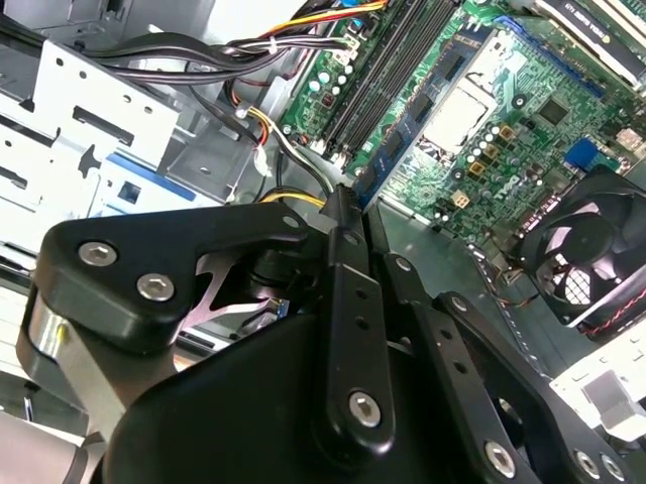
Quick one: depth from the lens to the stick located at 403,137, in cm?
15.5
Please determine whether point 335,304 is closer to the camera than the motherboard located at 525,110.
Yep.
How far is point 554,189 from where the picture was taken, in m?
0.356
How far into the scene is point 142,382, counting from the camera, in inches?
2.6
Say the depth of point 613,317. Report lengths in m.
0.244
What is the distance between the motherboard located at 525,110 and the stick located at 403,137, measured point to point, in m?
0.225
